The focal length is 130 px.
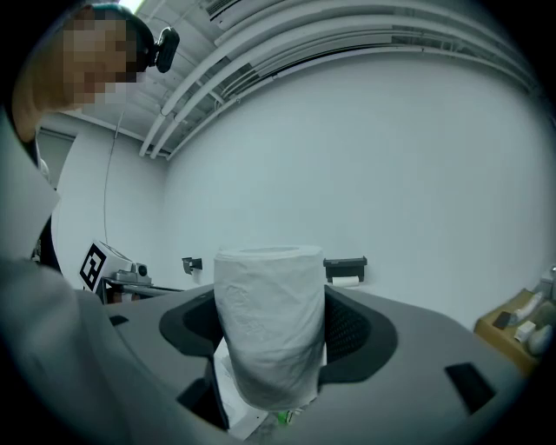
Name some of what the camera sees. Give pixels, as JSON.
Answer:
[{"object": "roll", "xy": [268, 322]}]

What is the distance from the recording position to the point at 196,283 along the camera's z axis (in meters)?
1.045

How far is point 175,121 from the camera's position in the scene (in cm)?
107.1

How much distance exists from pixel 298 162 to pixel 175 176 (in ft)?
5.984

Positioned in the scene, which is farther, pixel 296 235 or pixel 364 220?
pixel 296 235

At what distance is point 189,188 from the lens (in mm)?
1264

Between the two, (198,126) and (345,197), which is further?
(198,126)

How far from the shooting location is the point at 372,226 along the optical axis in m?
0.513

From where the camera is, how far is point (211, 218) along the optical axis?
101.0 cm

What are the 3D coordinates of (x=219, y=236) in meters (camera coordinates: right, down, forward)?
(-0.438, 0.128, 0.941)

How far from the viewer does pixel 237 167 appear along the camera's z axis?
3.077 ft

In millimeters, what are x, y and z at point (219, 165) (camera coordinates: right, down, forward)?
(-510, -477, 1053)

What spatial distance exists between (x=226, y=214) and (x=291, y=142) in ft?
2.188

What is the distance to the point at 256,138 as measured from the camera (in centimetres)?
88.9

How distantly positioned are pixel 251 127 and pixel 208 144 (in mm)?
596

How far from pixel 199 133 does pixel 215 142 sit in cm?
58.8

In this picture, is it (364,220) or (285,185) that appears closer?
(364,220)

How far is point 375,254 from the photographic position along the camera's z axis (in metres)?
0.491
